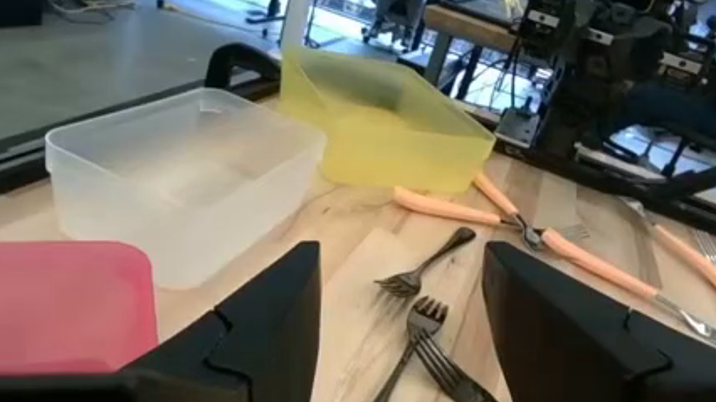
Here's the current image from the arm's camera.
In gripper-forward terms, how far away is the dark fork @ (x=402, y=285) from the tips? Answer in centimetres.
Approximately 25.8cm.
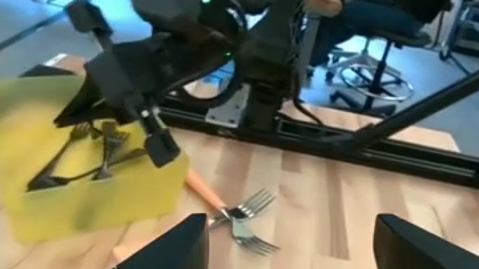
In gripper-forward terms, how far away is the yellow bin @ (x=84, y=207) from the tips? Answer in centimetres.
Approximately 28.1cm.
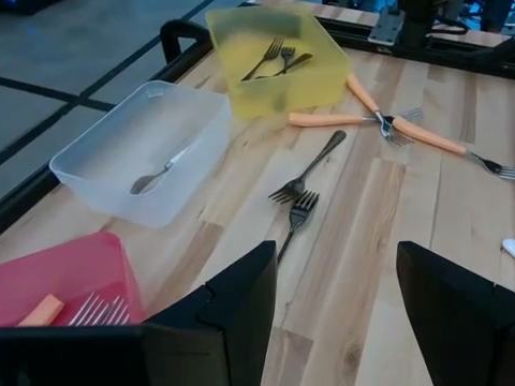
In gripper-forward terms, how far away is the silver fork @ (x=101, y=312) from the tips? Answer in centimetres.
Approximately 16.6cm.
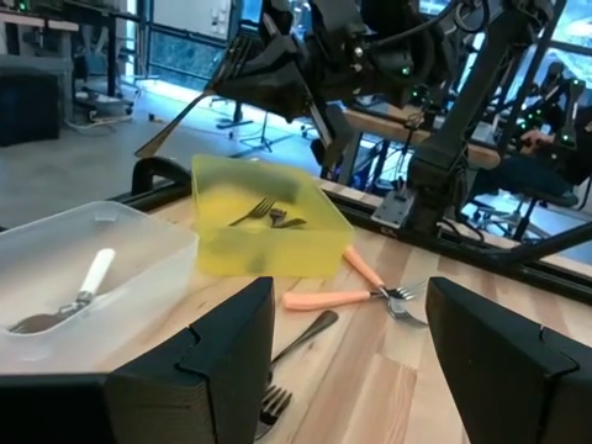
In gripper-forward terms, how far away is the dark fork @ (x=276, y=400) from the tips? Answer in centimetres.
Approximately 15.2cm.
